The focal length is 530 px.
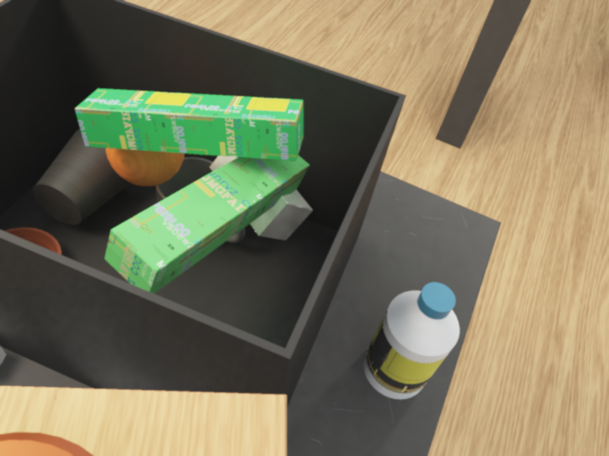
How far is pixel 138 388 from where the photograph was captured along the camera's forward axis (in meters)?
0.456

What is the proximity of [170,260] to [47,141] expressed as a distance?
1.179 feet

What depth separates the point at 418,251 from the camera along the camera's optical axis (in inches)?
26.39

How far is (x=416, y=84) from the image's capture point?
6.946ft

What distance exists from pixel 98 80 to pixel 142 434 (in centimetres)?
52.7

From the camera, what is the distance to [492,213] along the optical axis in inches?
66.98

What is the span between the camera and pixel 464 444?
47.52 inches

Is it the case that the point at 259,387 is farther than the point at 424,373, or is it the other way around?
the point at 424,373

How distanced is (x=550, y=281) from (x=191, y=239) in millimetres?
1411

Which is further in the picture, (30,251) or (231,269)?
(231,269)

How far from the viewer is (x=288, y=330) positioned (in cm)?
57.0

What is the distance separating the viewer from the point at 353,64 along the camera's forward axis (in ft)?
7.046

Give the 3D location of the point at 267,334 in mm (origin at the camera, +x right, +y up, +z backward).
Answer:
(-40, -115, -563)

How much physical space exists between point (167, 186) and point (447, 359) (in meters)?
0.376

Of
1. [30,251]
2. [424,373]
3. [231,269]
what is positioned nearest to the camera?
[30,251]

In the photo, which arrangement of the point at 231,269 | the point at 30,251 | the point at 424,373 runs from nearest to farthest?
the point at 30,251 → the point at 424,373 → the point at 231,269

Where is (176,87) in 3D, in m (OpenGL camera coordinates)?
(-0.145, 0.160, -0.596)

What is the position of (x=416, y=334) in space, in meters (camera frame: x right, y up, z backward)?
(0.099, -0.093, -0.462)

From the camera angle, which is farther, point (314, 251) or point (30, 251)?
point (314, 251)

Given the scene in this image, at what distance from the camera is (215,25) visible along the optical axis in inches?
86.57

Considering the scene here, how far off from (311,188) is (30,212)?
0.336 metres

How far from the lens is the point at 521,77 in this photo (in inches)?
88.84

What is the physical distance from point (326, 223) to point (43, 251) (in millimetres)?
382
